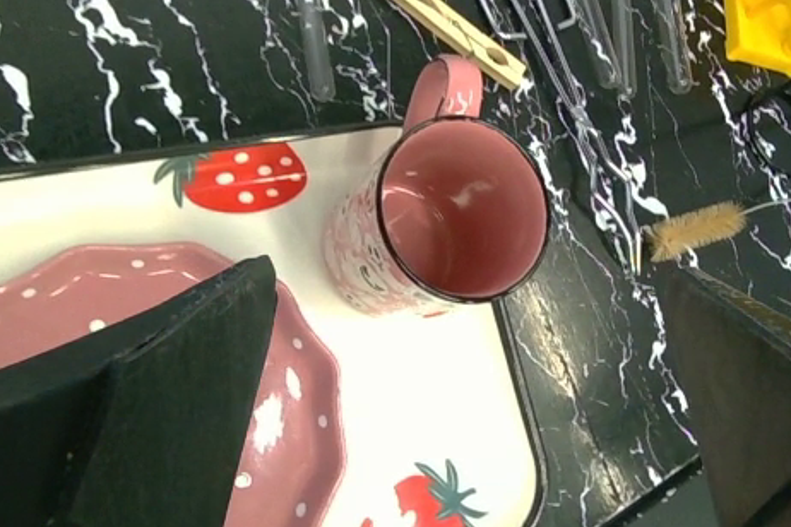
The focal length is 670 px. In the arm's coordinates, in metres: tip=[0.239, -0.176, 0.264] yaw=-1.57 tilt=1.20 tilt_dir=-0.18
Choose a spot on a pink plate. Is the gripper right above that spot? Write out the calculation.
Pink plate: pixel (93, 286)
Where the gripper would land: (291, 341)
Offset right in the image ≈ -0.097 m
Offset up in the image ≈ 0.021 m
Image right, in the arm's axes = (cos(yaw), sin(yaw)) = (cos(-1.57), sin(-1.57)) = (0.001, -1.000)
Image up, in the arm's axes = (-sin(yaw), cos(yaw)) = (1.000, 0.001)
Move = offset right × image right + offset up × image up = -0.097 × (0.001, -1.000) + 0.021 × (1.000, 0.001) = (0.021, 0.097) m
Goal = tip + move = (0.239, -0.176) + (0.021, 0.097) = (0.260, -0.079) m
Distance to move = √(0.021² + 0.097²) = 0.099 m
Lined up (within 0.02 m)? 0.099 ≥ 0.02, so no
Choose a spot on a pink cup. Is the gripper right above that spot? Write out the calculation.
Pink cup: pixel (442, 228)
Where the gripper would land: (291, 341)
Offset right in the image ≈ 0.084 m
Offset up in the image ≈ 0.071 m
Image right, in the arm's axes = (cos(yaw), sin(yaw)) = (cos(-1.57), sin(-1.57)) = (0.001, -1.000)
Image up, in the arm's axes = (-sin(yaw), cos(yaw)) = (1.000, 0.001)
Move = offset right × image right + offset up × image up = 0.084 × (0.001, -1.000) + 0.071 × (1.000, 0.001) = (0.071, -0.084) m
Goal = tip + move = (0.239, -0.176) + (0.071, -0.084) = (0.310, -0.260) m
Distance to move = √(0.071² + (-0.084)²) = 0.110 m
Lined up (within 0.02 m)? 0.110 ≥ 0.02, so no
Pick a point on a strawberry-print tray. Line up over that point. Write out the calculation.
Strawberry-print tray: pixel (435, 483)
Where the gripper would land: (291, 341)
Offset right in the image ≈ 0.091 m
Offset up in the image ≈ -0.076 m
Image right, in the arm's axes = (cos(yaw), sin(yaw)) = (cos(-1.57), sin(-1.57)) = (0.001, -1.000)
Image up, in the arm's axes = (-sin(yaw), cos(yaw)) = (1.000, 0.001)
Move = offset right × image right + offset up × image up = 0.091 × (0.001, -1.000) + (-0.076) × (1.000, 0.001) = (-0.076, -0.091) m
Goal = tip + move = (0.239, -0.176) + (-0.076, -0.091) = (0.163, -0.267) m
Distance to move = √((-0.076)² + (-0.091)²) = 0.119 m
Already lined up (within 0.02 m)? 0.119 ≥ 0.02, so no
